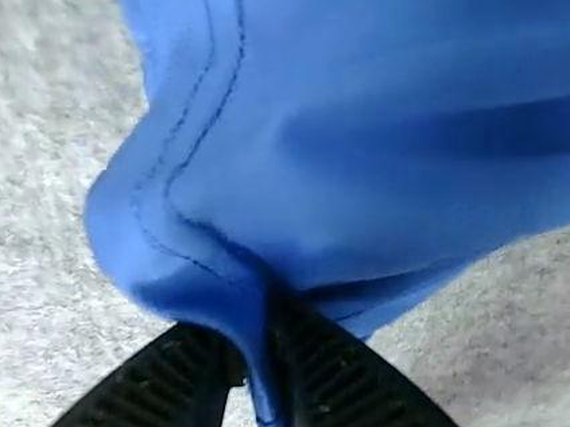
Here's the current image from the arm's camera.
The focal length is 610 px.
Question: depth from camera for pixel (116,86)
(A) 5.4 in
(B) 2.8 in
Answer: (A)

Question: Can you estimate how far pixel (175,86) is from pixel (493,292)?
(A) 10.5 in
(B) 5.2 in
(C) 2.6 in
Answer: (B)

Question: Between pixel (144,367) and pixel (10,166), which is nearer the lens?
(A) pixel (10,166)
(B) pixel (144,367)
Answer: (B)

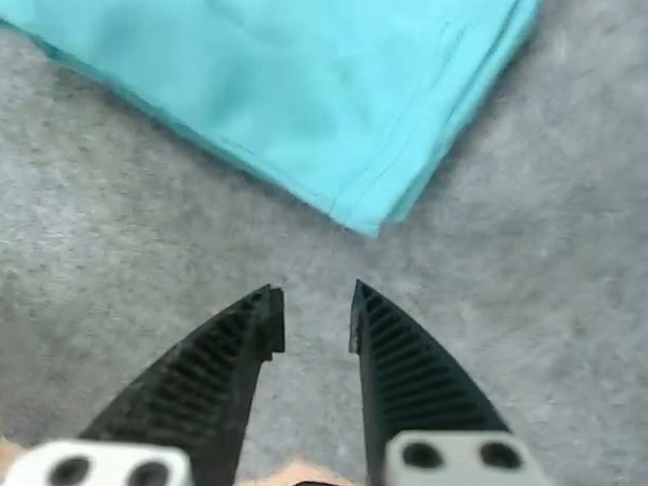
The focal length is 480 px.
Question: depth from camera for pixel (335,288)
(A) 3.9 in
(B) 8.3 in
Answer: (B)

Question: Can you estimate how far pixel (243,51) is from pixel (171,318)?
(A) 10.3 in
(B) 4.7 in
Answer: (B)

